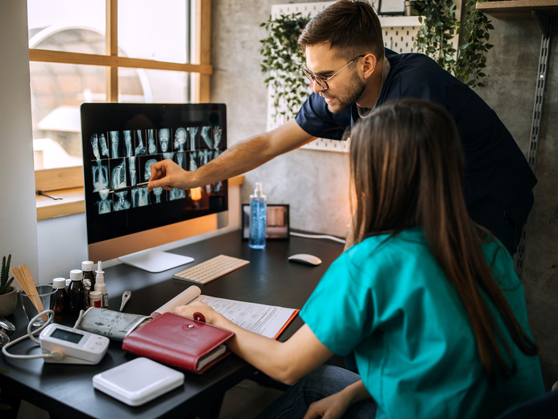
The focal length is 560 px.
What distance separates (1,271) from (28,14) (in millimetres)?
996

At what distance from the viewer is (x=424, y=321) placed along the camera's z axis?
39.7 inches

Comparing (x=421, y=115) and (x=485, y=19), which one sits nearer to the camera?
(x=421, y=115)

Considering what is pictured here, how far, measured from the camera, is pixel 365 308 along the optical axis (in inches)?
40.6

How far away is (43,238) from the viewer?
185 cm

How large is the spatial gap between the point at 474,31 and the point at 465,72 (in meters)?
0.15

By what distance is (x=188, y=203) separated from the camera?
2066 millimetres

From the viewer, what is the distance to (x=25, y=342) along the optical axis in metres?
1.32

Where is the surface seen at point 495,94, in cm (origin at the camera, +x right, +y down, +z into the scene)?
(82, -43, 213)

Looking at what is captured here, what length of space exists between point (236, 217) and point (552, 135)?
1461mm

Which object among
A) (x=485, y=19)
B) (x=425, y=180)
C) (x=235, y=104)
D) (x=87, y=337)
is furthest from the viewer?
(x=235, y=104)

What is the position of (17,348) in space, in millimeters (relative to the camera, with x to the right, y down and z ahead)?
(-609, 323, 1287)

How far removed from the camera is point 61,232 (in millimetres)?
1921

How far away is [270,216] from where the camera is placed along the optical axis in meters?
2.39

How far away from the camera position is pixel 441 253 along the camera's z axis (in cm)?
101

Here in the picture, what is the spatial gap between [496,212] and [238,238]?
1.12 metres

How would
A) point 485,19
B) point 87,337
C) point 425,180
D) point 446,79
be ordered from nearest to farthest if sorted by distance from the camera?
1. point 425,180
2. point 87,337
3. point 446,79
4. point 485,19

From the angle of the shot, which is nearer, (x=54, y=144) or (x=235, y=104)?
(x=54, y=144)

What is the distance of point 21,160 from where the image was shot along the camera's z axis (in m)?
1.59

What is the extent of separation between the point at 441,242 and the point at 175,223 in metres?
1.22

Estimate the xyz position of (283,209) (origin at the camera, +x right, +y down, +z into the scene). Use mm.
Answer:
(21, 2, 2397)

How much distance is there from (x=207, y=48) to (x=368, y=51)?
49.0 inches

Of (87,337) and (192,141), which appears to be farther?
(192,141)
